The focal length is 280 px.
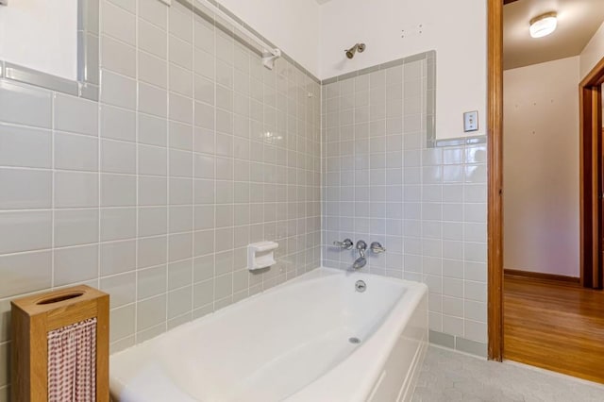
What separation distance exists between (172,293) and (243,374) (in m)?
0.54

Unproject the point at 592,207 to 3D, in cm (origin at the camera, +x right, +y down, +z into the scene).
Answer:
(294, 6, 280)

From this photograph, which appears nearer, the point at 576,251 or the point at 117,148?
the point at 117,148

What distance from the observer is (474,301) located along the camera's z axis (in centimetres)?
168

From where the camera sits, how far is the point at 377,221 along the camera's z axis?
6.54 feet

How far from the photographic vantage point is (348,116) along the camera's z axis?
2113mm

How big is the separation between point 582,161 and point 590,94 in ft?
2.23

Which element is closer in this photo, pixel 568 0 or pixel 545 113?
pixel 568 0

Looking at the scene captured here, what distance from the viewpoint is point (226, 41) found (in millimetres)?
1377

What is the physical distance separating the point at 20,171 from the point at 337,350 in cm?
165

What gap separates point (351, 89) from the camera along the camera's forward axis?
210 centimetres

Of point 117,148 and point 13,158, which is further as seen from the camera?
point 117,148

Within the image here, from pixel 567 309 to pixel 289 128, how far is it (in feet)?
9.02

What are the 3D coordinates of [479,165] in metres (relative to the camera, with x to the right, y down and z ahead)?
(1.06, -0.21, 1.65)

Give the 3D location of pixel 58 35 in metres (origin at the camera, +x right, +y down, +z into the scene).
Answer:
(-0.74, -0.50, 0.83)

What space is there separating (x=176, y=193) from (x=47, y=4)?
0.69m

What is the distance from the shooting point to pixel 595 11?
2283mm

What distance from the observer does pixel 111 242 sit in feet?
3.14

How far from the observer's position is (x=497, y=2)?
160cm

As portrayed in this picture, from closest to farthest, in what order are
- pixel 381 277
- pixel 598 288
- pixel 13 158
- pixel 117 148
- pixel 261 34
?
pixel 13 158, pixel 117 148, pixel 261 34, pixel 381 277, pixel 598 288

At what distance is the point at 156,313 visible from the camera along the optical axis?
43.0 inches

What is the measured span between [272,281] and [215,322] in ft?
1.60

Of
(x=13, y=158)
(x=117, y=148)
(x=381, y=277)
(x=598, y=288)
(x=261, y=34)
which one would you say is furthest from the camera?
(x=598, y=288)
